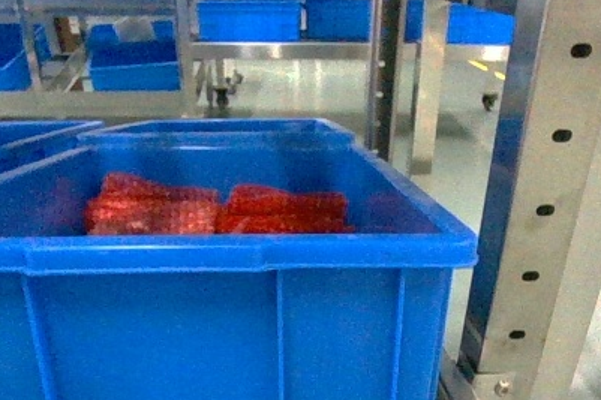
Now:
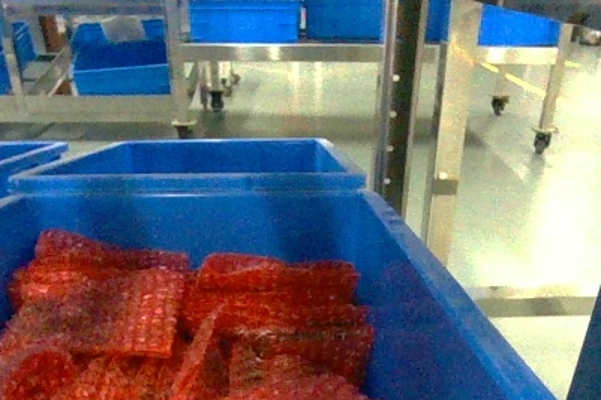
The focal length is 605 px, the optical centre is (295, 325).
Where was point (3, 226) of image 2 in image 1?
[80, 167]
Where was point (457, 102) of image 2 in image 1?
[431, 82]
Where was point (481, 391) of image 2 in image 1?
[412, 220]
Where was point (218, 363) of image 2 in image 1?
hidden
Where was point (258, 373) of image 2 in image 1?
hidden
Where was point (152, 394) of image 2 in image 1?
hidden
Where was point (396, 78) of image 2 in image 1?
[380, 63]
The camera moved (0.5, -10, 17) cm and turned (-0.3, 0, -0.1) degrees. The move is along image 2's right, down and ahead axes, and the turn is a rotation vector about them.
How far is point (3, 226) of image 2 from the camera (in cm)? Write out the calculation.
In image 1: (80, 167)
Lens distortion: small
Corrected for the turn = (80, 167) rotated by (0.3, 0, 0.1) degrees = (80, 163)
Disparity in x = 80 - 3 = 77 px
Pixels from centre = 80 - 295 = -215 px
Depth = (focal length × move right - pixels from centre × move ahead) / disparity = (605 × 0.5 - (-215) × 17) / 77 = (302.5 - (-3655)) / 77 = 3957.5 / 77 = 51.4 cm
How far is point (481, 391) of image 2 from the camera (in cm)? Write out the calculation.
In image 1: (412, 220)
Lens distortion: small
Corrected for the turn = (412, 220) rotated by (0.3, 0, 0.1) degrees = (412, 217)
Disparity in y = 217 - 391 = -174 px
Pixels from centre = 217 - 325 = -108 px
Depth = (focal length × move down - pixels from centre × move ahead) / disparity = (605 × (-10) - (-108) × 17) / (-174) = (-6050 - (-1836)) / (-174) = -4214 / (-174) = 24.2 cm
